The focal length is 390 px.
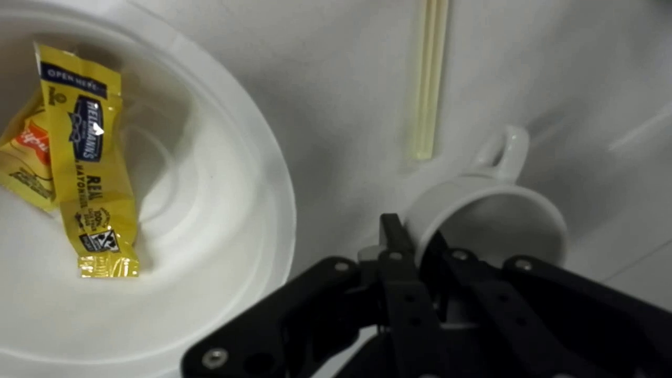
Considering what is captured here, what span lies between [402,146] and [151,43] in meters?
0.12

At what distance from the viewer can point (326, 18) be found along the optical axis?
0.524 feet

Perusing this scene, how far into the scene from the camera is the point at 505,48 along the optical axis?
0.578 feet

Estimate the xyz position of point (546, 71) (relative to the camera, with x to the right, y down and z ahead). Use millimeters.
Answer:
(99, -58, 184)

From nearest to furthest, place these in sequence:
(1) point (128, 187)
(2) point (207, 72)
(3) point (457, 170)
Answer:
(2) point (207, 72), (1) point (128, 187), (3) point (457, 170)

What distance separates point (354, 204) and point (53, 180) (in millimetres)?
133

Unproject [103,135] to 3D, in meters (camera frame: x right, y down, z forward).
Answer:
(-0.088, -0.021, 0.144)

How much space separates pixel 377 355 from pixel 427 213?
0.241ft

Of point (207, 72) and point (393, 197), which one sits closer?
point (207, 72)

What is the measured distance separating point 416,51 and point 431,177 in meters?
0.06

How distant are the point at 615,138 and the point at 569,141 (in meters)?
0.03

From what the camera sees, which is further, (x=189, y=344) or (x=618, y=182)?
(x=618, y=182)

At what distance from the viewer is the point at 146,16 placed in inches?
4.28

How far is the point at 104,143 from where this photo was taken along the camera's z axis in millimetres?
146

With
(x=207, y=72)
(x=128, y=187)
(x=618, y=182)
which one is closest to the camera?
(x=207, y=72)

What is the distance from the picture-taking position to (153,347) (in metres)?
0.16

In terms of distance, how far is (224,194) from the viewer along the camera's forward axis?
0.593 ft

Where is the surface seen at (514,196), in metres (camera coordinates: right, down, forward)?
(0.069, 0.002, 0.152)

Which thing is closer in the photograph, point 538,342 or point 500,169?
point 538,342

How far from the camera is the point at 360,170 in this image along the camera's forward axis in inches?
7.55

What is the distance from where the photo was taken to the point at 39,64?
131 mm

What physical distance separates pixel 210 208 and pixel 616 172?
0.22 metres

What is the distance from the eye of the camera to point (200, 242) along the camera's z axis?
18.9 cm
